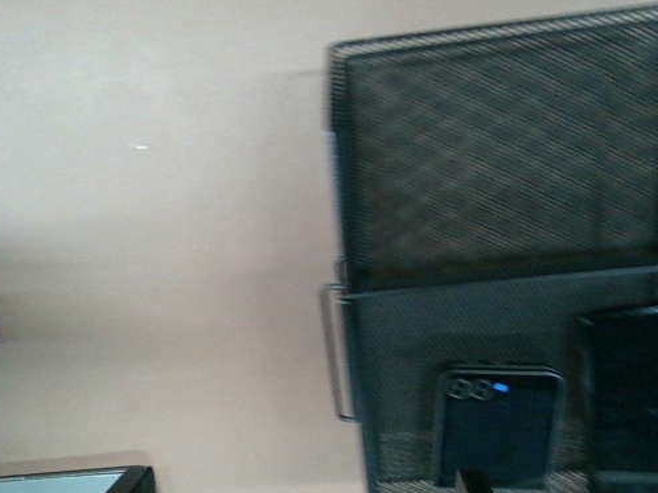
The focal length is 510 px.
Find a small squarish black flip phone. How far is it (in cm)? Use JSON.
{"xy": [496, 423], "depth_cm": 30.7}
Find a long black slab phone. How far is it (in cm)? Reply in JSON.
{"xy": [649, 414], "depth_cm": 30.1}
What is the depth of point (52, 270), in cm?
44.3
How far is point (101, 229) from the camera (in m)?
0.429
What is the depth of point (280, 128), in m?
0.395
